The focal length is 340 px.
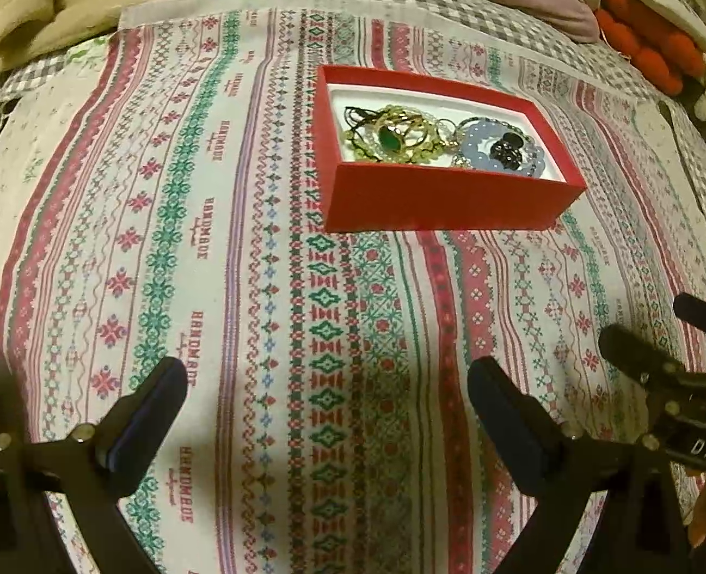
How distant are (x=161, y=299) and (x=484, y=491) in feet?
0.661

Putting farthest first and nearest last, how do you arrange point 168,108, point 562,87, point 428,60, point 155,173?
point 562,87 → point 428,60 → point 168,108 → point 155,173

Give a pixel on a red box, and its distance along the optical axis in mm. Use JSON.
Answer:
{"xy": [440, 199], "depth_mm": 177}

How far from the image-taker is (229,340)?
0.517 feet

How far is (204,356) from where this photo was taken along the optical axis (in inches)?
5.99

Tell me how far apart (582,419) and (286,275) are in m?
0.210

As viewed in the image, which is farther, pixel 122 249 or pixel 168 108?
pixel 168 108

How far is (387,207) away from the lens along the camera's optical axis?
0.576 feet

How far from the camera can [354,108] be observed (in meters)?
0.180

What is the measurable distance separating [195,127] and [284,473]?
0.226 metres

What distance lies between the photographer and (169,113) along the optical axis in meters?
0.209

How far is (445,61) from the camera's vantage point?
0.310 meters

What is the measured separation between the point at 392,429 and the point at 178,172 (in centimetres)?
19.8

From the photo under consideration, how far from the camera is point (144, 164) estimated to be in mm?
186

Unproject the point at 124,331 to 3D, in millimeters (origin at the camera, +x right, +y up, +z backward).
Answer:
(-119, -25, -146)

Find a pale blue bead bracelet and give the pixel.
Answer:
(489, 147)

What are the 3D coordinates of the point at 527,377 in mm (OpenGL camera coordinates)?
(106, -55, -177)

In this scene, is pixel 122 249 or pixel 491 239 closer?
pixel 122 249

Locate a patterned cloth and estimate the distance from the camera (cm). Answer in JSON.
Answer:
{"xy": [252, 272], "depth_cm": 17.2}

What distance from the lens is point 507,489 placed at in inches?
5.79
